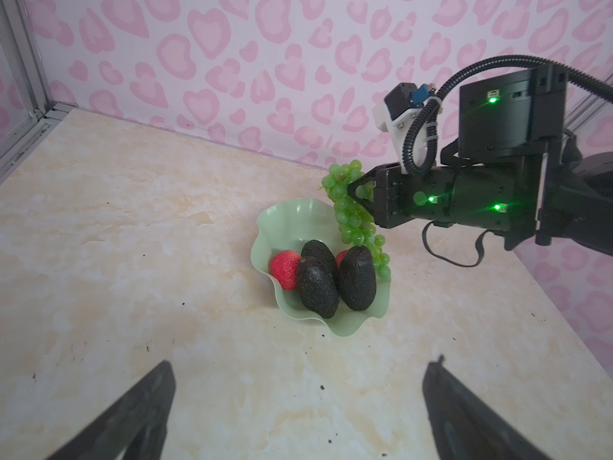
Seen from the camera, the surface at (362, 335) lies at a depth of 402 mm.
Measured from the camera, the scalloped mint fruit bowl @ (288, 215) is 437 mm away.
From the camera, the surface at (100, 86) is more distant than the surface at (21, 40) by 86 mm.
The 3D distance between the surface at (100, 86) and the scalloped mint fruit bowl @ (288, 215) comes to 451 mm.
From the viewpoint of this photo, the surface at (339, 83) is 563 mm away.
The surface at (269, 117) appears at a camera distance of 590 mm.
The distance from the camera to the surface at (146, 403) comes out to 76 mm.
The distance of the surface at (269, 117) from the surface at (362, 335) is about 469 mm.
